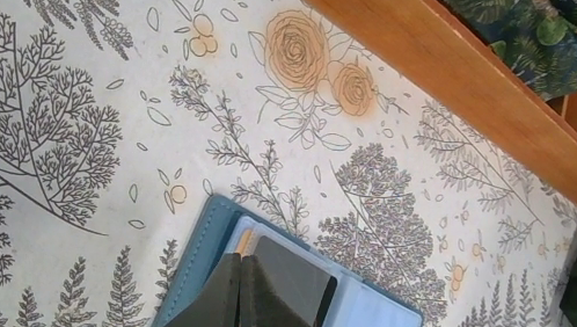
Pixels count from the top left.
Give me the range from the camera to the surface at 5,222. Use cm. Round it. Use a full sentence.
In this image, the depth of the surface at 5,222 is roughly 16 cm.
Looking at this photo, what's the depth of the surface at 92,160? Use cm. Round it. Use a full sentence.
The distance from the camera to the surface at 92,160 is 18 cm.
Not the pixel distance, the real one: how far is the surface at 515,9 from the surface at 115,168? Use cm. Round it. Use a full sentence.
The actual distance between the surface at 515,9 and the surface at 115,168 is close to 20 cm.
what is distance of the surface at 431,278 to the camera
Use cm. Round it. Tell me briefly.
The surface at 431,278 sits 30 cm from the camera.
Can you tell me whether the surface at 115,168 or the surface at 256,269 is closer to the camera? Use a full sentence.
Between the surface at 115,168 and the surface at 256,269, the lens is nearest to the surface at 256,269.
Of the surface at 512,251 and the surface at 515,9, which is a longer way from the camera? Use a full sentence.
In this photo, of the surface at 512,251 and the surface at 515,9, the more distant one is the surface at 512,251.
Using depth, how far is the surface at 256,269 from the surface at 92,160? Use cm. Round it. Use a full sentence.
The segment joining the surface at 256,269 and the surface at 92,160 has a length of 9 cm.
